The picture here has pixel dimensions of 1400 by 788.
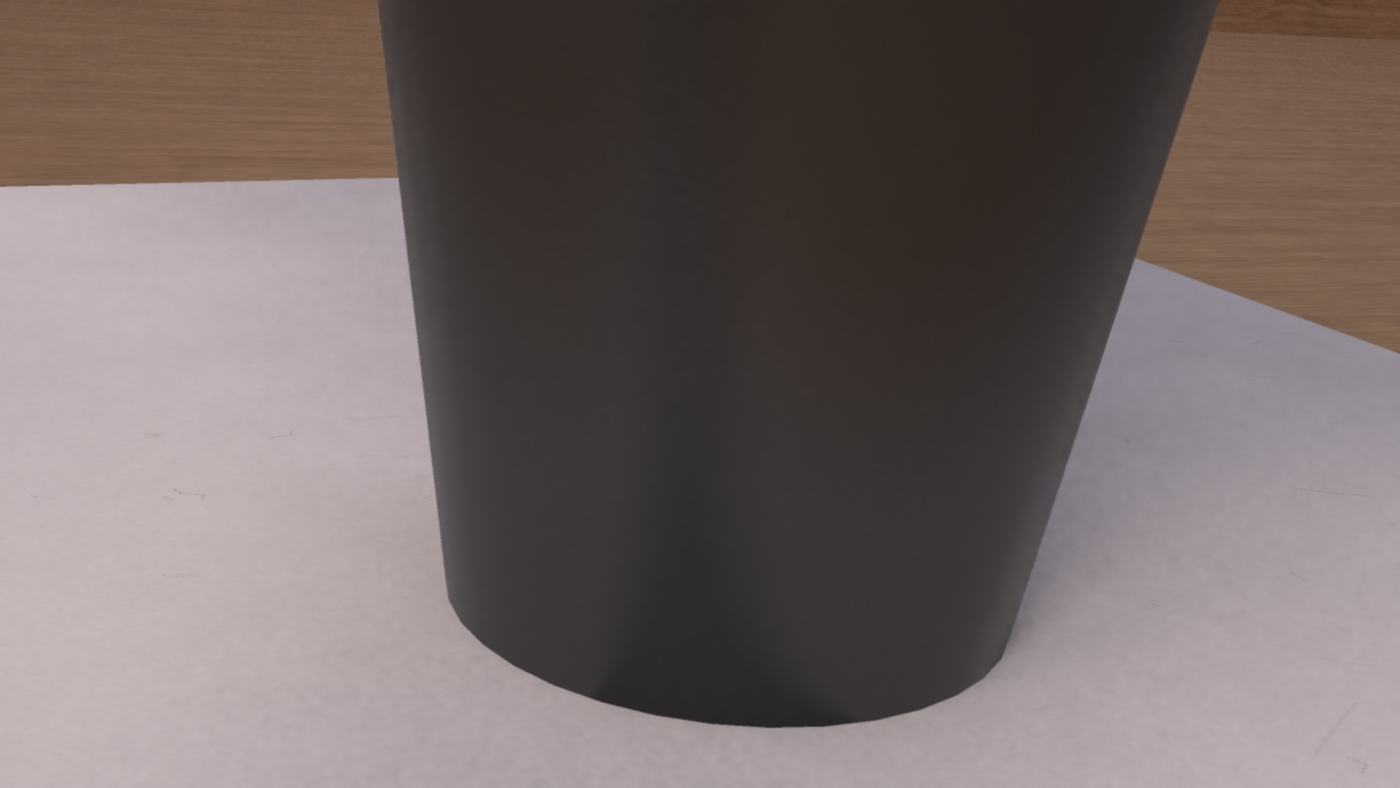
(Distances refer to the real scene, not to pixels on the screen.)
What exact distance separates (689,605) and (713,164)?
3.8 cm

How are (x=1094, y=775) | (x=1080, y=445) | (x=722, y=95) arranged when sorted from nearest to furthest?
(x=722, y=95)
(x=1094, y=775)
(x=1080, y=445)

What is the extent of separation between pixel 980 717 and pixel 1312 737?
0.098 ft

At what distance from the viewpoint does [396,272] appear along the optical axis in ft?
0.910

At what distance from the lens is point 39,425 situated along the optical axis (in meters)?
0.200

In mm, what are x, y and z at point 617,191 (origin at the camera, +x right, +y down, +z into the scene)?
(-6, -15, 129)

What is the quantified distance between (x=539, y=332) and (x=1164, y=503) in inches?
3.92

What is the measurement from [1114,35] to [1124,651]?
6.6cm

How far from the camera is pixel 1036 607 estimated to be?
176mm

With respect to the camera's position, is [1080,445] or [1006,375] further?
[1080,445]

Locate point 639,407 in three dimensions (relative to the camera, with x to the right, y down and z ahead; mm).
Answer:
(-5, 1, 136)

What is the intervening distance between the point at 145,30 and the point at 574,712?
8.460 feet

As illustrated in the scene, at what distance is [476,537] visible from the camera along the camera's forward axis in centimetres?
15.3

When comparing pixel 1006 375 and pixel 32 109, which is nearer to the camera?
pixel 1006 375

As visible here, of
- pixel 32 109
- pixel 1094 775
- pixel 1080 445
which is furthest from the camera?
pixel 32 109

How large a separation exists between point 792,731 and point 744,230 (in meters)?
0.045

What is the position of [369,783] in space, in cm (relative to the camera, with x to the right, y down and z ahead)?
(-2.5, 3.0, 13.4)

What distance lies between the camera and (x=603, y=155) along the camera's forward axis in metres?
0.128

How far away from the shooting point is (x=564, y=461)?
14.1cm

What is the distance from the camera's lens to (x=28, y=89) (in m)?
2.002

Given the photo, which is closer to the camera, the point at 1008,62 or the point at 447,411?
the point at 1008,62

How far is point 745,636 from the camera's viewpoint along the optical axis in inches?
5.65

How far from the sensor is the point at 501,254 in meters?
0.137
